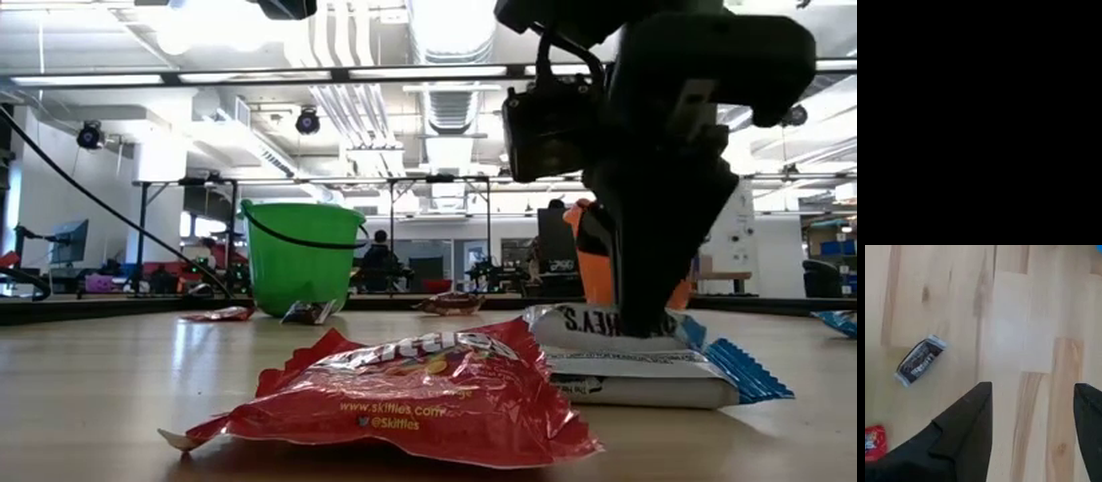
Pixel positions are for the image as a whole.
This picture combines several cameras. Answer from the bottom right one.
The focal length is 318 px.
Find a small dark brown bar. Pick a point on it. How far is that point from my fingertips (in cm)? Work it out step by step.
Where the fingertips would meet: pixel (1035, 396), depth ≈ 11.0 cm
Small dark brown bar: pixel (920, 361), depth ≈ 37.5 cm
Forward = object depth - fingertip depth = 37.5 - 11.0 = 26.5 cm
Right of the fingertips ≈ -11.1 cm
Down from the fingertips ≈ 0.5 cm
Straight-line distance = √(forward² + right² + down²) = √(26.5² + (-11.1)² + 0.5²) = 28.7 cm
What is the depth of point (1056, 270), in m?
0.427
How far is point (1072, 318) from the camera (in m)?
0.429
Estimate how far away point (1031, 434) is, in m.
0.413
